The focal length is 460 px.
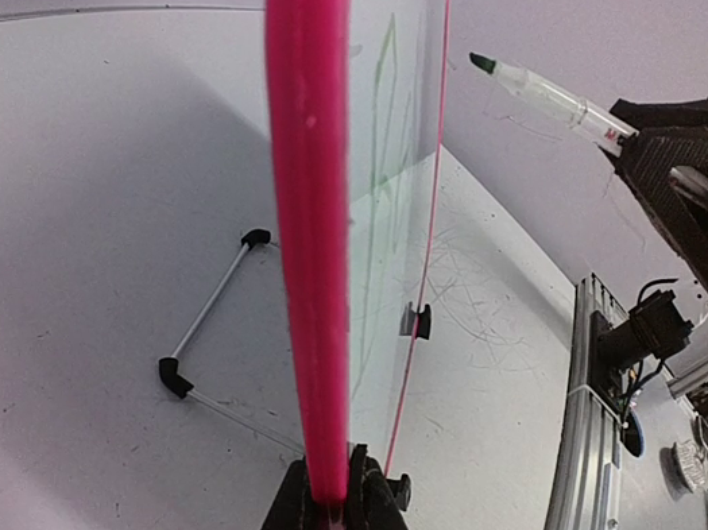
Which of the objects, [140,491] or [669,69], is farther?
[669,69]

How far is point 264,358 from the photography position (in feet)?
0.991

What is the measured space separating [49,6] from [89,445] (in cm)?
47.8

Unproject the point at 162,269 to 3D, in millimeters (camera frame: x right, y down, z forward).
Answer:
(-129, 4, 292)

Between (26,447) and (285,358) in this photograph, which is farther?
(285,358)

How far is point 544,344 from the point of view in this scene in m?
0.546

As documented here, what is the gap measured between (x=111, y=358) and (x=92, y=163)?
6.20 inches

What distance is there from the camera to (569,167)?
687mm

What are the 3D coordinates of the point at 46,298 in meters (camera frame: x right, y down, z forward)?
(-0.180, 0.022, 0.228)

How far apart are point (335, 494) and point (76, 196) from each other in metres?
0.293

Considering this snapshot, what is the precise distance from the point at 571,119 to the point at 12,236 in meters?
0.299

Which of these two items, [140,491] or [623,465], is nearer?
[140,491]

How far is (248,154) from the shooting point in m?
0.423

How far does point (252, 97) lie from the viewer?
48.9 cm

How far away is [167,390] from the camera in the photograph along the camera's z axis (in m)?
0.246

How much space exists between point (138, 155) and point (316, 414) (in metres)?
0.338

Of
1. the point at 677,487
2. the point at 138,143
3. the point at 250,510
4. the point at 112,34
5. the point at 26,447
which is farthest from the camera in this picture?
the point at 677,487

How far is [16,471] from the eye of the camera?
0.548 ft

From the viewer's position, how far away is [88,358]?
22.6 cm

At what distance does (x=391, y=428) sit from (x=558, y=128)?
0.569m

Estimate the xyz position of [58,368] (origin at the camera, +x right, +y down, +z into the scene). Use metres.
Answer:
(-0.160, 0.059, 0.211)

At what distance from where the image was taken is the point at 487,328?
1.595 ft

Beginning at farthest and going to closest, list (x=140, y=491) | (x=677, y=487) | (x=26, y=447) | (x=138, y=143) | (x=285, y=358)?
(x=677, y=487), (x=138, y=143), (x=285, y=358), (x=140, y=491), (x=26, y=447)
